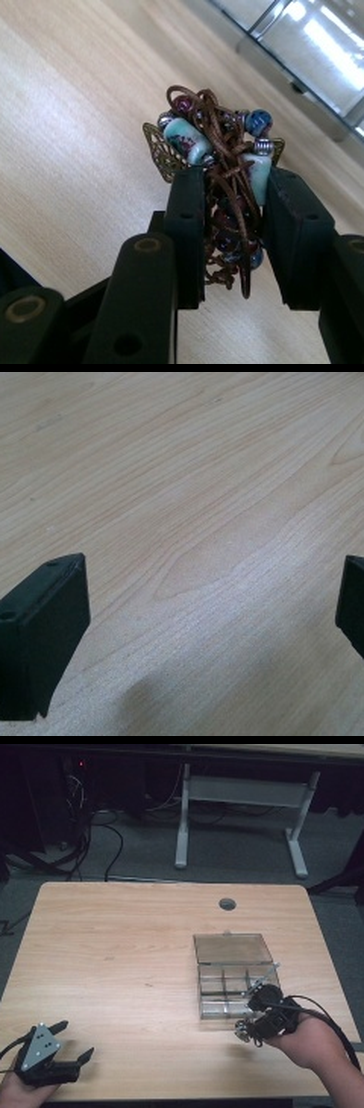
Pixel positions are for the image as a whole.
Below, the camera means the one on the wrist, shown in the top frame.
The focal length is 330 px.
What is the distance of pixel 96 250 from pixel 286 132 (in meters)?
0.116

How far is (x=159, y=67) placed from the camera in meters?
0.166

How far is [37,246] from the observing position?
0.183 metres

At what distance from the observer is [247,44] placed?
0.159m

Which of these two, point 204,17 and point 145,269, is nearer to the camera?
point 145,269

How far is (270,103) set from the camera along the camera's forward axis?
0.528ft

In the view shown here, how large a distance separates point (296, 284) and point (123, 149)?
11.9 centimetres

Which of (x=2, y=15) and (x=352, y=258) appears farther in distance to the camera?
(x=2, y=15)

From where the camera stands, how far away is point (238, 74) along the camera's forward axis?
6.36 inches

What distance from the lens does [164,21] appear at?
0.164 m

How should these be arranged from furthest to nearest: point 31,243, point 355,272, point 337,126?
point 31,243 > point 337,126 > point 355,272

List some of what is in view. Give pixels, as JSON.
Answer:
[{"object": "beaded bracelet", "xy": [220, 155]}]

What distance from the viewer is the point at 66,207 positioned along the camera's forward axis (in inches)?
7.04

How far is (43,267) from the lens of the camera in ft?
0.602

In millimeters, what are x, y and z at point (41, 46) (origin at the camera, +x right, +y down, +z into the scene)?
(-71, -69, 172)

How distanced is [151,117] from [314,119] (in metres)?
0.082

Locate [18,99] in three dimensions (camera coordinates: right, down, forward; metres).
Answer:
(-0.084, -0.043, 0.177)

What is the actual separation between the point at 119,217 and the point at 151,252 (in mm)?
111
